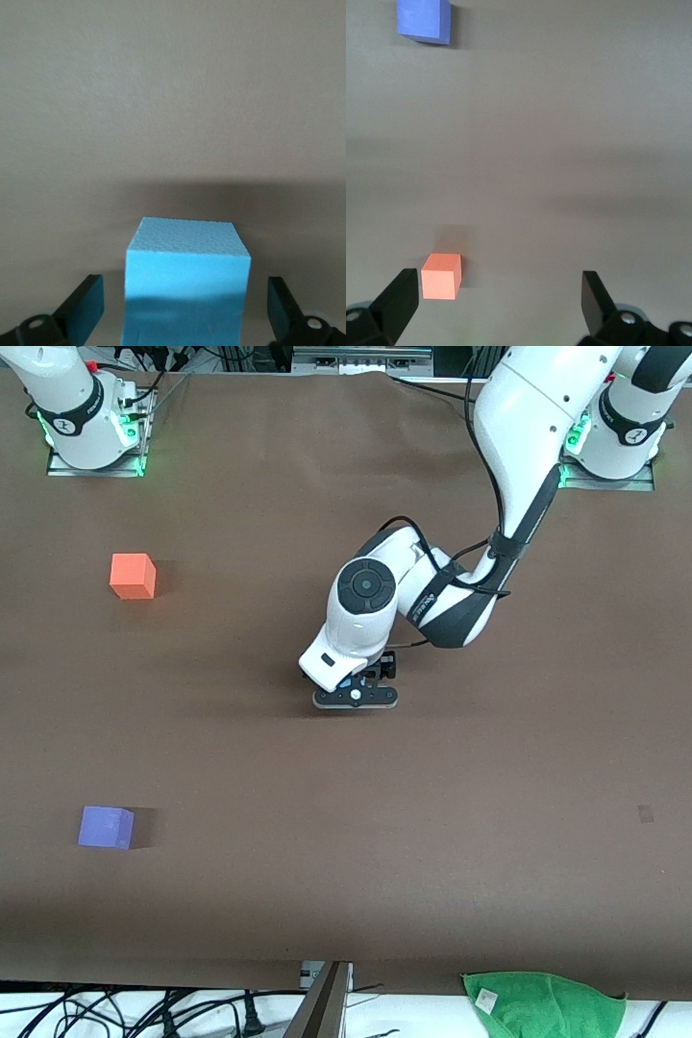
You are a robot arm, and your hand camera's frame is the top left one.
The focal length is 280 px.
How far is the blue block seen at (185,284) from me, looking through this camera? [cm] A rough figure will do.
Around 13 centimetres.
